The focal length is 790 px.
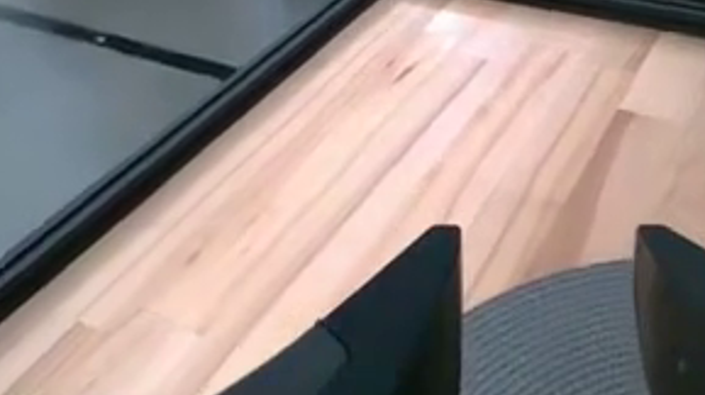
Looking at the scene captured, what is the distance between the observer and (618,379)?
1.232 feet

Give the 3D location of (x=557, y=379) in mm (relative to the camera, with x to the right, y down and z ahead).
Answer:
(100, 88, 382)

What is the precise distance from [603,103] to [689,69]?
83 millimetres

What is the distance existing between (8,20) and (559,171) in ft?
8.645

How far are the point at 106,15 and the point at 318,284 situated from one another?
2460 mm

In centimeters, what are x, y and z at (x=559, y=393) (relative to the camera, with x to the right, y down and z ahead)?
(10.0, 9.4, 37.6)

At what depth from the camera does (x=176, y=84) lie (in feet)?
7.581

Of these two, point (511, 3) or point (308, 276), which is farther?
point (511, 3)

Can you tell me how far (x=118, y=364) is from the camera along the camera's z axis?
43.9 cm

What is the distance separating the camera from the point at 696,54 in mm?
577

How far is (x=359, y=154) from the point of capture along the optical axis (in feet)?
1.773

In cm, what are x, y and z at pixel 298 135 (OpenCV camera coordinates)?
(-3.6, -4.5, 56.7)

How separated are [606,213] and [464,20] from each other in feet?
0.860

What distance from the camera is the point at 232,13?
2.602 m

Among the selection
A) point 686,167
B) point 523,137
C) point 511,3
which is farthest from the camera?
point 511,3

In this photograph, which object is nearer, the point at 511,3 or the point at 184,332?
the point at 184,332

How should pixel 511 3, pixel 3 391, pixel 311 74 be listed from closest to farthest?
1. pixel 3 391
2. pixel 311 74
3. pixel 511 3

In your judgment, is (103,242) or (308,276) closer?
(308,276)

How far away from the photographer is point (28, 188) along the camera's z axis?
2033 mm

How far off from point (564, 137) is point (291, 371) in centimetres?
47.9

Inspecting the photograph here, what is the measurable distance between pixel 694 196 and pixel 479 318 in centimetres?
16.2

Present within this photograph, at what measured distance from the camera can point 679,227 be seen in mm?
445

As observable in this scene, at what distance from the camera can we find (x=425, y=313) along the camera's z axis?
7.9cm
